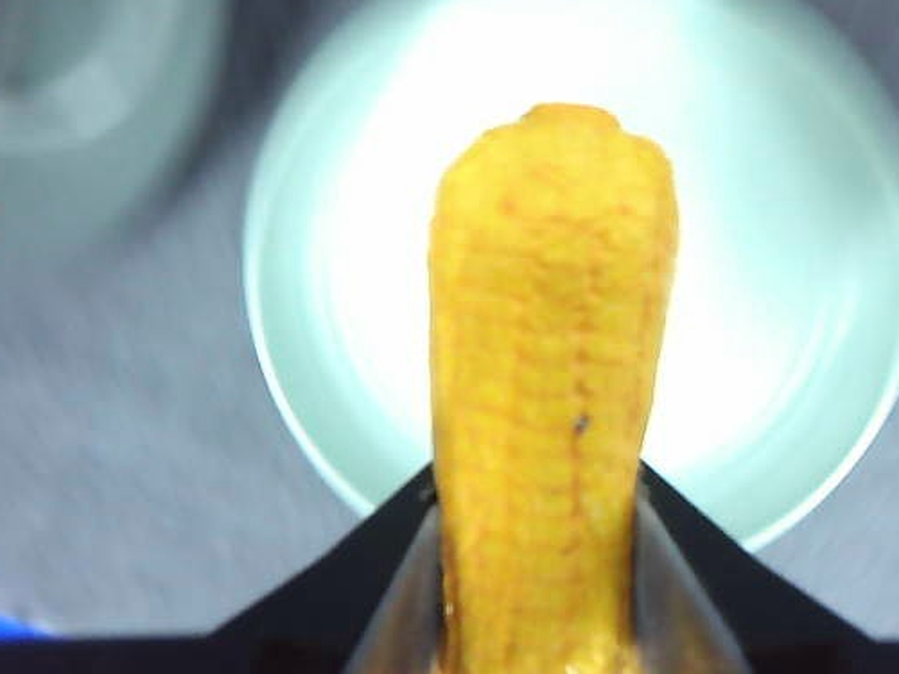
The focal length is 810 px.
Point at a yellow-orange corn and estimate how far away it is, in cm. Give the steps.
Pixel: (555, 214)
Endpoints: (435, 432), (643, 432)
Size in pixels = 643 - 435 = 208 px
Real size ~ 2.8 cm
Distance from the camera = focal length * real size / size in pixels = 810 * 2.8 / 208 = 10.9 cm
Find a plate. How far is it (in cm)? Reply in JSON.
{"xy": [795, 319], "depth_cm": 26.5}
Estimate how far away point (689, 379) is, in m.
0.28
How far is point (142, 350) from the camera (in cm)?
28.9
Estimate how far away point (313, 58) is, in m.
0.26
